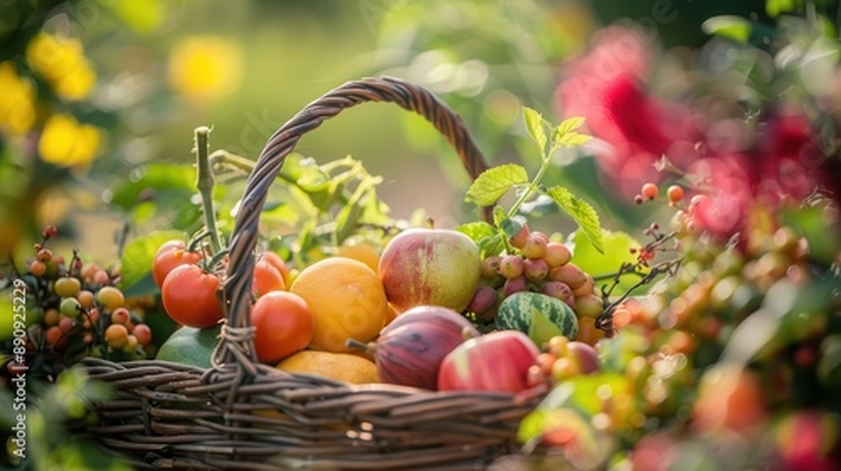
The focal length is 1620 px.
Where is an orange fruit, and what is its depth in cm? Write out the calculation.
Pixel: (332, 365)
Edges: (278, 364), (375, 372)
Size in the image = √((375 - 278)² + (372 - 364)²) = 97 px
True size ≈ 7.4 cm
Distance = focal length × true size / size in the image = 1620 × 7.4 / 97 = 123.6 cm
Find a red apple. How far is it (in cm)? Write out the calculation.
Pixel: (490, 364)
Edges: (438, 375), (539, 350)
Size in the image = √((539 - 438)² + (375 - 350)²) = 104 px
True size ≈ 7.1 cm
Distance = focal length × true size / size in the image = 1620 × 7.1 / 104 = 110.6 cm
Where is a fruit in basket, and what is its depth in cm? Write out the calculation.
Pixel: (417, 345)
Edges: (377, 369), (465, 318)
Size in the image = √((465 - 377)² + (369 - 318)²) = 102 px
True size ≈ 7.3 cm
Distance = focal length × true size / size in the image = 1620 × 7.3 / 102 = 115.9 cm
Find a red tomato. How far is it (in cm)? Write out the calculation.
Pixel: (281, 325)
Edges: (269, 362), (291, 293)
Size in the image = √((291 - 269)² + (362 - 293)²) = 72 px
True size ≈ 5.5 cm
Distance = focal length × true size / size in the image = 1620 × 5.5 / 72 = 123.8 cm
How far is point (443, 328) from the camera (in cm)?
117.5
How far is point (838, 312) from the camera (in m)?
0.985
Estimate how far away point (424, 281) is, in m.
1.300
